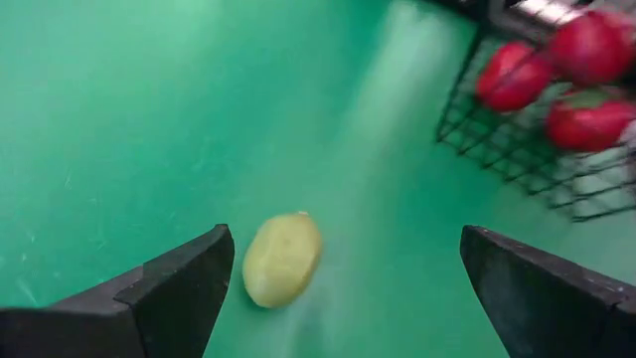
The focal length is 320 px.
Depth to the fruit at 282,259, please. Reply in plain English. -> 177 mm, roughly.
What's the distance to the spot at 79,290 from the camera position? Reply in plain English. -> 184 mm or so.
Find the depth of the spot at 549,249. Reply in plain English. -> The depth is 289 mm.
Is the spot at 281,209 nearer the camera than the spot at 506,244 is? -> No
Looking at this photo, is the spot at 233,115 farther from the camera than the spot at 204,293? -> Yes
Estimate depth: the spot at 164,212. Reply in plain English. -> The camera is 217 mm from the spot at 164,212.
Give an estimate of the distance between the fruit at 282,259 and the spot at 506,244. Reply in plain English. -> That's roughly 117 mm.
